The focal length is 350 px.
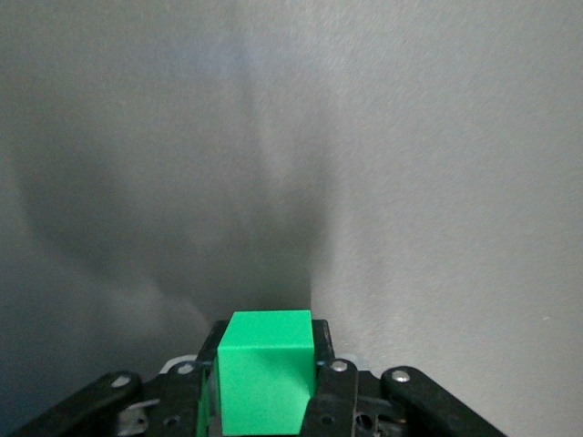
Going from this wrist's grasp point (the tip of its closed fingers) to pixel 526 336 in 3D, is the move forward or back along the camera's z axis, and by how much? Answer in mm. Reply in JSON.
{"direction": "forward", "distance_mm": 22}

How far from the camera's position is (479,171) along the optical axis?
16.6cm

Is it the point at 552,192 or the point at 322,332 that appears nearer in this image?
the point at 322,332

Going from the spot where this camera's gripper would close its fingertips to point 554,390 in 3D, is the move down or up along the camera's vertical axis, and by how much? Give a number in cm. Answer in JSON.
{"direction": "down", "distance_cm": 3.0}

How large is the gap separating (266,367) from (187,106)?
11.4 centimetres

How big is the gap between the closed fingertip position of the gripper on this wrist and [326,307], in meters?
0.035

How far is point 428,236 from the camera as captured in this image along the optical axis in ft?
0.563

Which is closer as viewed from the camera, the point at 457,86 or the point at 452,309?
the point at 457,86

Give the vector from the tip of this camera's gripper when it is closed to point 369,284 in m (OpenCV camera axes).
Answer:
(0.048, -0.031, 0.011)

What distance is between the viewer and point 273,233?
0.168 meters

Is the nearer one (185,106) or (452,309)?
(185,106)

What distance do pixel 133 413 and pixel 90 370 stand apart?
9.5 centimetres

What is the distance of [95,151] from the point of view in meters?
0.157

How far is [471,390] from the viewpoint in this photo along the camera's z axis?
191 millimetres

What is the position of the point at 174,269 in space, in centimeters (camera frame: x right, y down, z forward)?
(-5.8, 2.3, 17.0)

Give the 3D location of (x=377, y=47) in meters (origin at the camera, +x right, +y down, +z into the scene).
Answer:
(0.036, -0.076, 0.152)

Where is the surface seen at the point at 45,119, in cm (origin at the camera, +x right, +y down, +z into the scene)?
(-10.9, -4.5, 15.3)

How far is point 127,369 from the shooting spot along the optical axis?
18.0cm

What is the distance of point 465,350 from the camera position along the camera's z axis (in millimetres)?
186

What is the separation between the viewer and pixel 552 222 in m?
0.173

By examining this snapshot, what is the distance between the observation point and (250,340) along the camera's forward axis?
0.134 metres

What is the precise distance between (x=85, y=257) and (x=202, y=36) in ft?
0.375

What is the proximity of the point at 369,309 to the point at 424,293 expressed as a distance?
29mm

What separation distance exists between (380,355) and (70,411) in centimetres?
13.9
